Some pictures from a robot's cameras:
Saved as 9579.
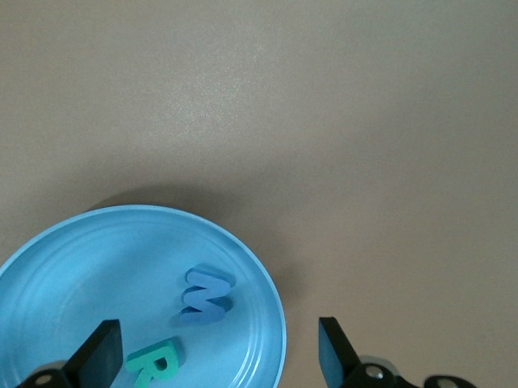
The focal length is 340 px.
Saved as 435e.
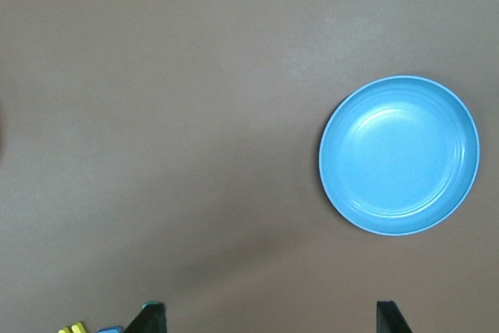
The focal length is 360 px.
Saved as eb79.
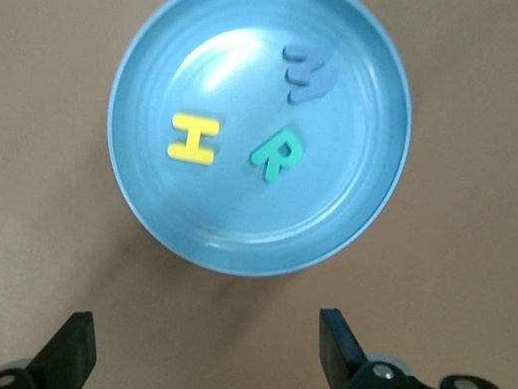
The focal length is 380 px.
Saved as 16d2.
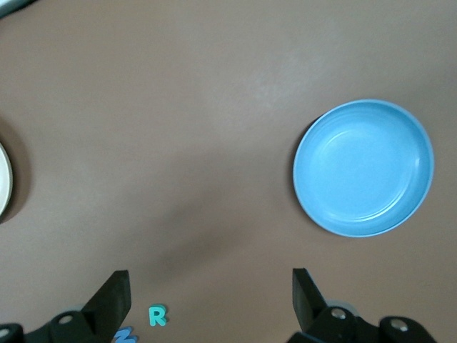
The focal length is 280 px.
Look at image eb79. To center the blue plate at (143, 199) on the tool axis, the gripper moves 4.9 cm to the left and 3.3 cm up.
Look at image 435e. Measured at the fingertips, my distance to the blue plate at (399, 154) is 33.7 cm.
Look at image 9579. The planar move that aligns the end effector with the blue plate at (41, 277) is 11.9 cm to the left and 0.4 cm up.
